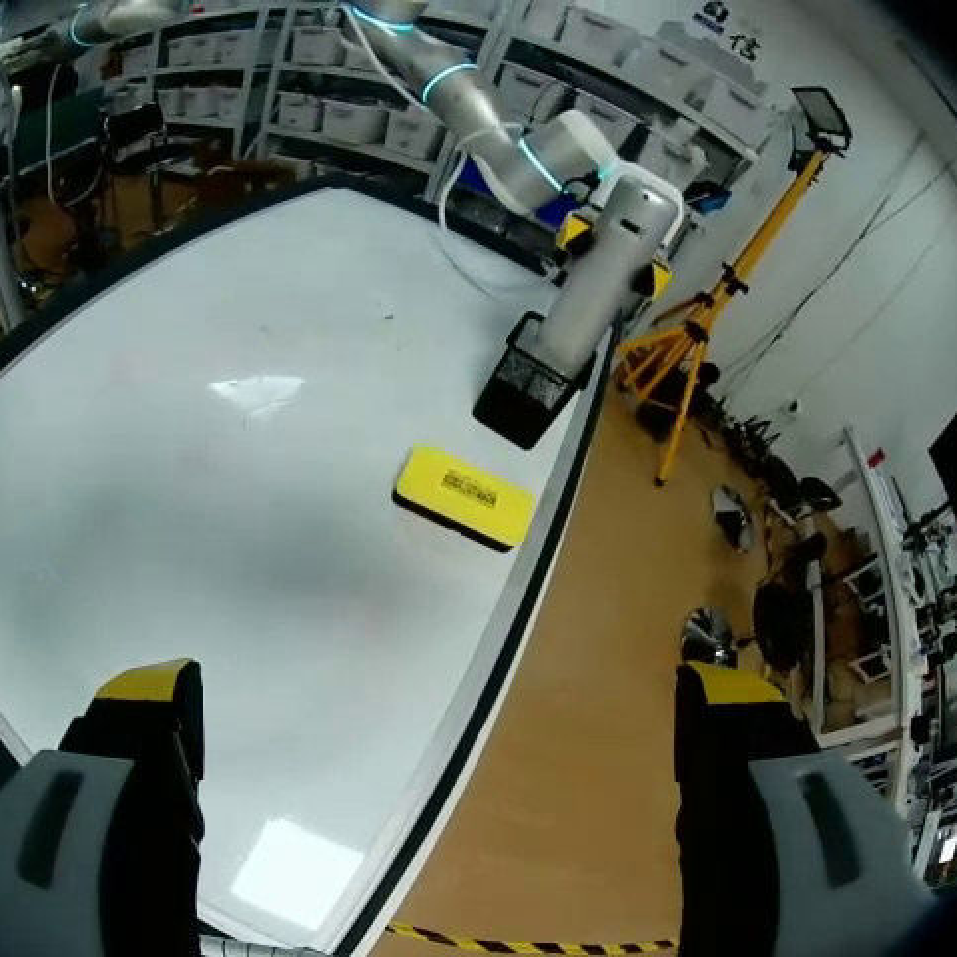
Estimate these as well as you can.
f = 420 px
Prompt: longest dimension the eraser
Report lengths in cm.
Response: approximately 11.1 centimetres

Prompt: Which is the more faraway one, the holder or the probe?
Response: the holder

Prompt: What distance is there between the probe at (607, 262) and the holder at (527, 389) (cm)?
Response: approximately 14.2 centimetres

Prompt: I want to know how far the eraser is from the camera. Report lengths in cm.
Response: approximately 33.0 centimetres

